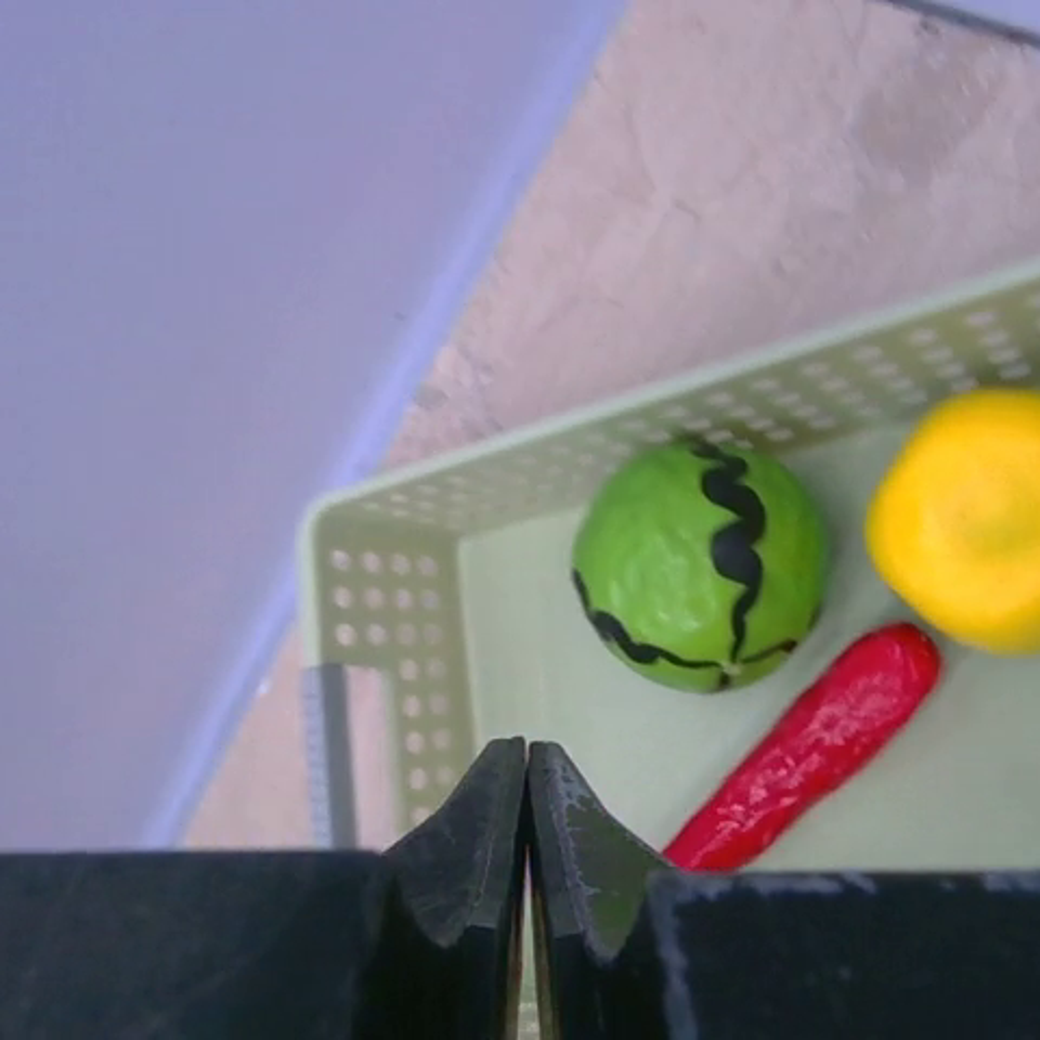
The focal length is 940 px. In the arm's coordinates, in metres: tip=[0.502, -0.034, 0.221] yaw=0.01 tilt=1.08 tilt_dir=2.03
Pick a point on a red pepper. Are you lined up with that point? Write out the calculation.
Red pepper: pixel (841, 720)
Spot straight below the gripper: (906, 732)
Gap right in the image ≈ -0.015 m
Gap up in the image ≈ 0.003 m
Image right, in the arm's axes = (cos(yaw), sin(yaw)) = (cos(0.01), sin(0.01)) = (1.000, 0.010)
Image up, in the arm's axes = (-sin(yaw), cos(yaw)) = (-0.010, 1.000)
Move = gap right · image right + gap up · image up = -0.015 · (1.000, 0.010) + 0.003 · (-0.010, 1.000) = (-0.015, 0.003) m
Goal = tip + move = (0.502, -0.034) + (-0.015, 0.003) = (0.487, -0.031) m
Length of the move = √((-0.015)² + 0.003²) = 0.015 m
Lined up (within 0.02 m)? 0.015 < 0.02, so yes
